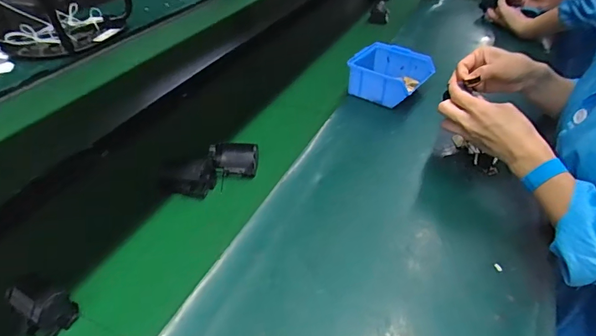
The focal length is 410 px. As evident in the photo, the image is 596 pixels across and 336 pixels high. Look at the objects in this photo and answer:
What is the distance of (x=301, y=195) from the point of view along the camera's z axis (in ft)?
1.898

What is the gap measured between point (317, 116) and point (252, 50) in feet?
1.237

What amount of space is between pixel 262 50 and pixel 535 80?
2.049ft

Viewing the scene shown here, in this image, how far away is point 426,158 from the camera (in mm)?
643

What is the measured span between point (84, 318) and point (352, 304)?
28.8 cm

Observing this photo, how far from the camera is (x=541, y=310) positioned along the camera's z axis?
0.422m

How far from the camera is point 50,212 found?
60.0 cm

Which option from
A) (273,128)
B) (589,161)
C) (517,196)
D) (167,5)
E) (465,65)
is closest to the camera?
(589,161)

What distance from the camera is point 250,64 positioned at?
96.7cm

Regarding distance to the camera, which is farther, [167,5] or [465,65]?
[167,5]

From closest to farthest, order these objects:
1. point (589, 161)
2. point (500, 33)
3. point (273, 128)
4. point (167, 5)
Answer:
point (589, 161)
point (273, 128)
point (500, 33)
point (167, 5)

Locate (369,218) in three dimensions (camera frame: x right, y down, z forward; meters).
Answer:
(0.098, 0.069, 0.564)

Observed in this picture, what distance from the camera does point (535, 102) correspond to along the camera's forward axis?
0.671 metres

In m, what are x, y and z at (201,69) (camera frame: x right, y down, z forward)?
(-0.215, -0.219, 0.918)

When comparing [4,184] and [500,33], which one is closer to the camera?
[4,184]

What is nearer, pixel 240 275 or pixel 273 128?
pixel 240 275

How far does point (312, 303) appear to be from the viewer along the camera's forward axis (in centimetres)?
45.1

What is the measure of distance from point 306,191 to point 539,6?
916mm

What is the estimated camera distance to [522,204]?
54.4 centimetres

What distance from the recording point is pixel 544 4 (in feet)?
3.467

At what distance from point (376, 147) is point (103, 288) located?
439 mm

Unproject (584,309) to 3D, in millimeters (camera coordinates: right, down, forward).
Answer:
(348, 171, 500)

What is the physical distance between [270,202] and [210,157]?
0.446 feet
